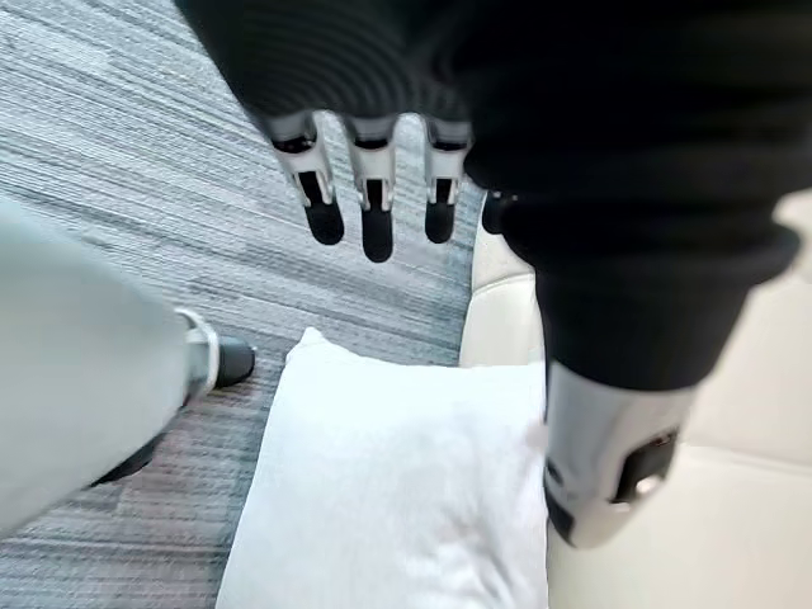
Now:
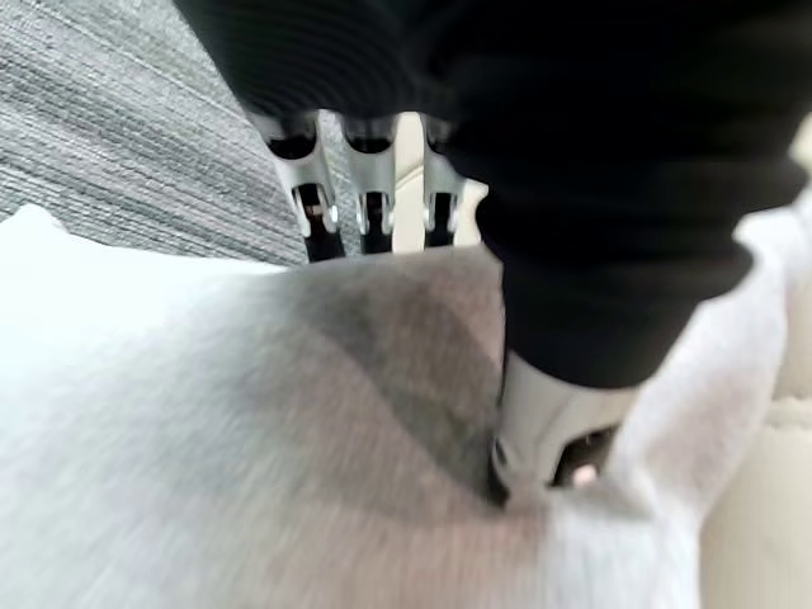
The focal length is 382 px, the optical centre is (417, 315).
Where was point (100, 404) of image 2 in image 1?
[388, 438]
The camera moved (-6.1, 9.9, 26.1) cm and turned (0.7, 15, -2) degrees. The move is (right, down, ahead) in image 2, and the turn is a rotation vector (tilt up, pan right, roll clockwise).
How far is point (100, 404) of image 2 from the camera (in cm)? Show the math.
Match in image 1: (388, 438)
Lens distortion: small
With the camera's turn undone = (388, 438) rotated by (-0.7, -15, 2) degrees = (278, 448)
Disparity in x = 278 - 100 = 178 px
Pixels from centre = 278 - 417 = -139 px
Depth = (focal length · move right - pixels from centre · move ahead) / disparity = (382 · (-6.1) - (-139) · 26.1) / 178 = (-2330.2 - (-3627.9)) / 178 = 1297.7 / 178 = 7.3 cm
